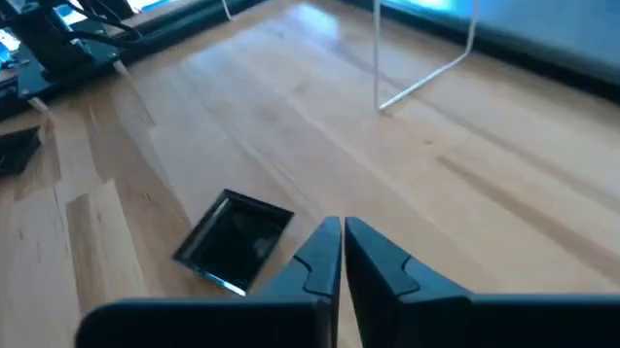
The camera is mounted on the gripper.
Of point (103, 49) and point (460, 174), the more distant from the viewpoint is point (103, 49).
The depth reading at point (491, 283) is 177 mm.
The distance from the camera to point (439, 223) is 207 mm.
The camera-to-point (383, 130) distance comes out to 273 mm.
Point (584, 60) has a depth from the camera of 255 mm.
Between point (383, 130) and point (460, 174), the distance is 74 mm.
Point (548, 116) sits 250 mm from the camera.
